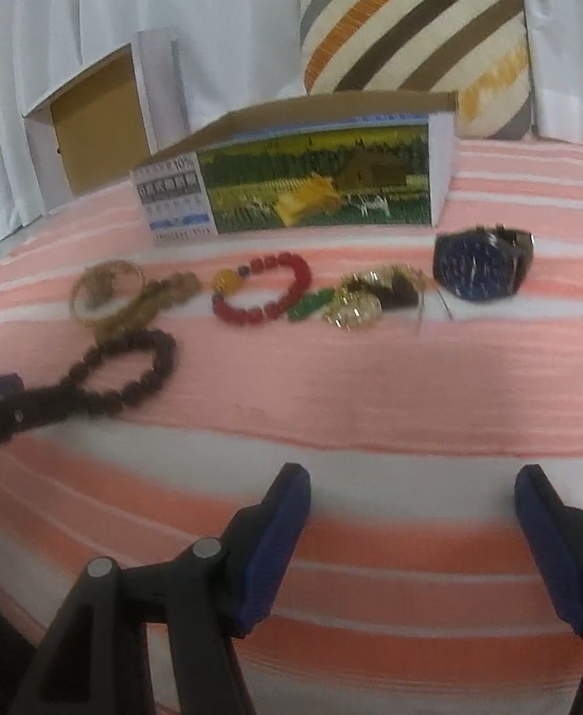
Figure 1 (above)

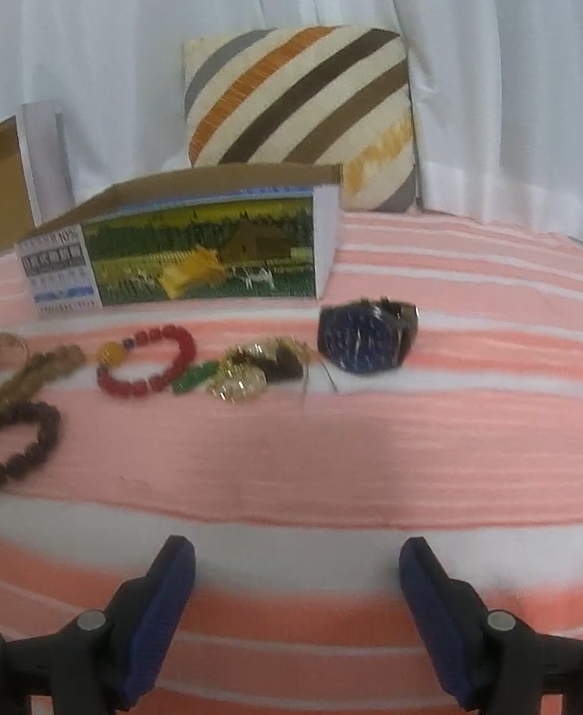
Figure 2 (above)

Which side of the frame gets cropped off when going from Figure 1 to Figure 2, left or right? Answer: left
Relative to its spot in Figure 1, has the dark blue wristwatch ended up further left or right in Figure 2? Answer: left
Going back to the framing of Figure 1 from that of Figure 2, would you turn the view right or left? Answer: left
